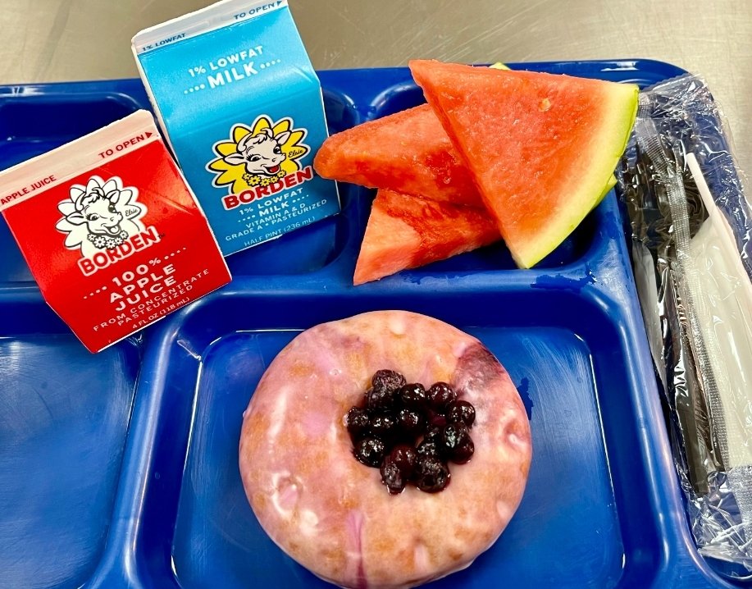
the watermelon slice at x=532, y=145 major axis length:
10.6 centimeters
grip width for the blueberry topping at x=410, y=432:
5.3 centimeters
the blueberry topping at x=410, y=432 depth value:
36.6 centimeters
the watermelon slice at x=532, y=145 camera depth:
42.1 centimeters
